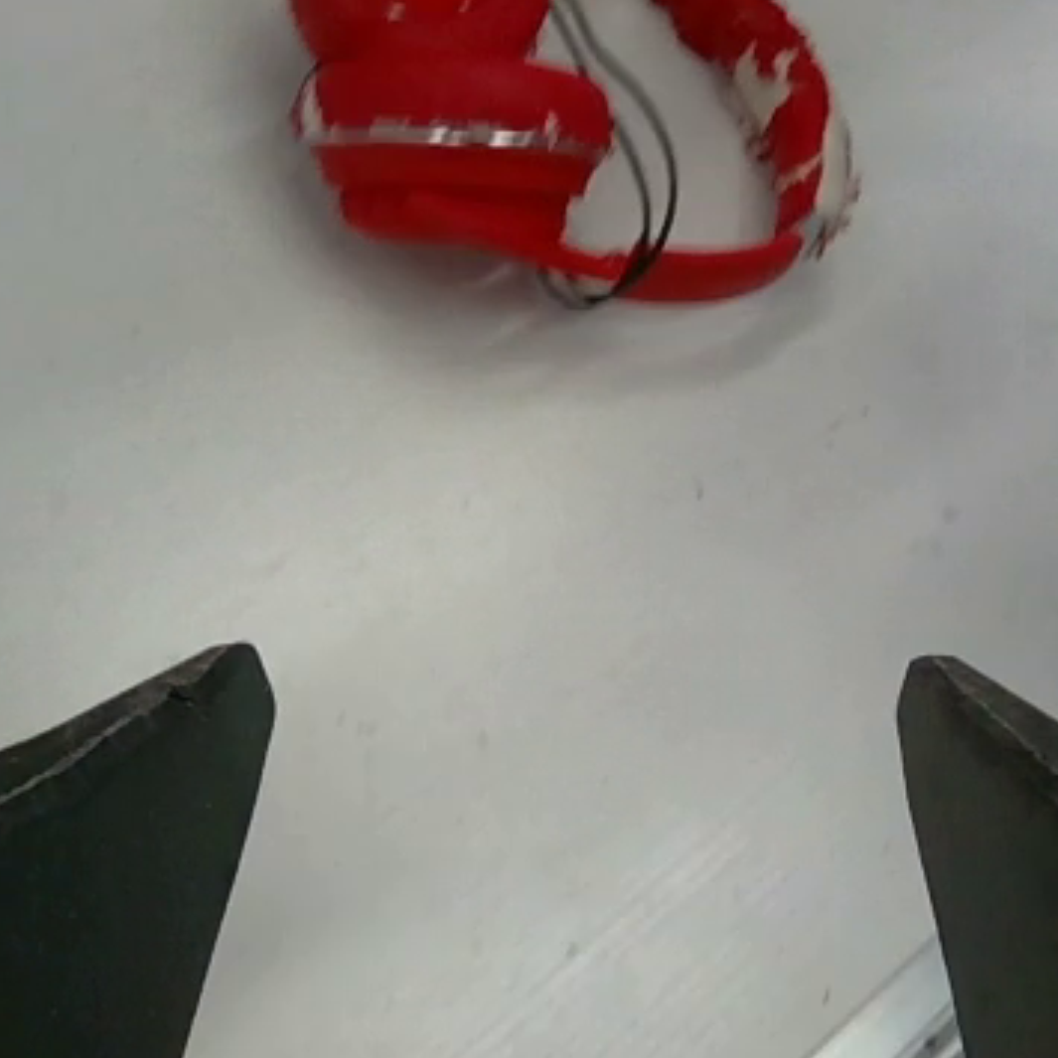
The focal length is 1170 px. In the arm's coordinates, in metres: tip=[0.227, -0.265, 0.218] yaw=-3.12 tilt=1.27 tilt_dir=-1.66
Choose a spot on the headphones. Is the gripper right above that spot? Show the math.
Headphones: at (439, 90)
Spot straight below the gripper: (354, 844)
Offset right in the picture ~ -0.006 m (as if seen from straight overhead; perspective puts the point's pixel right of the landing spot)
Offset up in the picture ~ 0.190 m
Picture right, in the arm's axes = (cos(yaw), sin(yaw)) = (cos(-3.12), sin(-3.12)) = (-1.000, -0.022)
Picture up, in the arm's axes = (-sin(yaw), cos(yaw)) = (0.022, -1.000)
Move = offset right * picture right + offset up * picture up = -0.006 * (-1.000, -0.022) + 0.190 * (0.022, -1.000) = (0.010, -0.190) m
Target = tip + move = (0.227, -0.265) + (0.010, -0.190) = (0.237, -0.455) m
Length of the move = sqrt(0.010**2 + (-0.190)**2) = 0.190 m
Lined up (within 0.02 m)? 0.190 >= 0.02, so no
